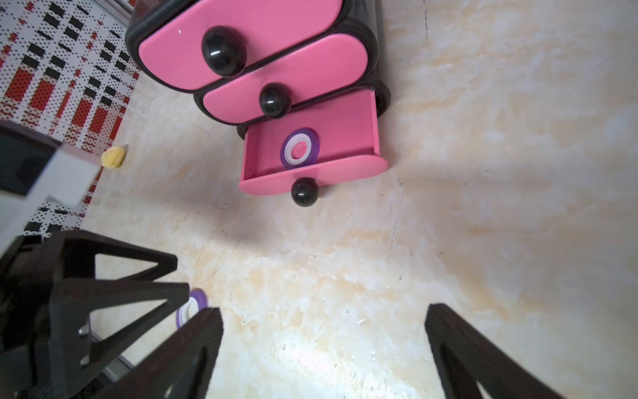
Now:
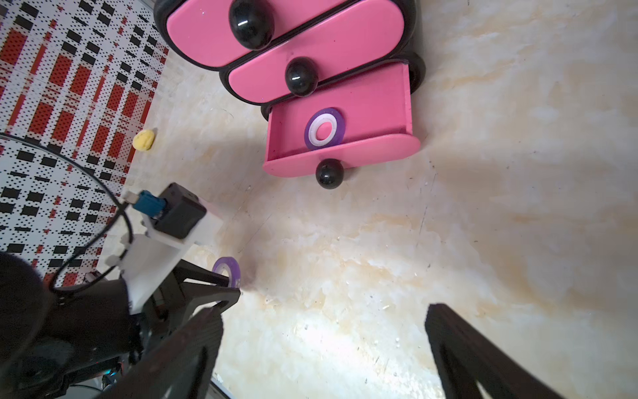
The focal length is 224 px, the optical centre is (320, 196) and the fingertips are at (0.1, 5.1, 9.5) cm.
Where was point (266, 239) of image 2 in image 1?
[243, 258]
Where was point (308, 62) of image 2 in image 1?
[281, 87]
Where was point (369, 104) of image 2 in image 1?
[340, 126]
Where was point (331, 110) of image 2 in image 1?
[306, 130]
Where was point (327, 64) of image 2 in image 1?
[299, 89]
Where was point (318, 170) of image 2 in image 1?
[294, 188]
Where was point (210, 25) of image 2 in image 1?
[183, 52]
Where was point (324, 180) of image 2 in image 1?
[299, 198]
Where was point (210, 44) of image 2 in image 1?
[184, 69]
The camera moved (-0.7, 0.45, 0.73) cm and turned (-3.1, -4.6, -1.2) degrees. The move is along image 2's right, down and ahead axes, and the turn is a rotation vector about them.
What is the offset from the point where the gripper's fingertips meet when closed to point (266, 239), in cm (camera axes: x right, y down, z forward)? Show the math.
In image 1: (243, 258)
Lens distortion: small
With the camera's turn undone = (243, 258) rotated by (3.1, 4.6, 1.2) degrees = (262, 242)
Shift in x = 262 − 266 = -4 px, too small to triangulate
Estimated depth ≈ 31.3 cm
Right of the camera ≈ -7.5 cm
Down from the camera ≈ 5.7 cm
From the fingertips = (right, down, depth) − fingertips = (-7.5, 5.7, 31.3) − (0.1, 5.1, 9.5) = (-7.6, 0.6, 21.8) cm
Between the fingers? no
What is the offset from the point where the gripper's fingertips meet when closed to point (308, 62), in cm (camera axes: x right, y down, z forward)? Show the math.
In image 1: (281, 87)
Lens distortion: small
With the camera's turn undone = (281, 87) rotated by (3.1, 4.6, 1.2) degrees = (301, 72)
Shift in y = 72 − 62 = 10 px
Pixels from centre = 72 − 196 = -124 px
Depth = (focal length × move down − pixels from centre × move ahead) ÷ shift = (224 × 0.45 − (-124) × 0.73) ÷ 10 = (100.8 − (-90.52)) ÷ 10 = 191.32 ÷ 10 = 19.1 cm
Right of the camera ≈ -1.1 cm
Down from the camera ≈ -10.6 cm
From the fingertips = (right, down, depth) − fingertips = (-1.1, -10.6, 19.1) − (0.1, 5.1, 9.5) = (-1.2, -15.7, 9.6) cm
Between the fingers? no
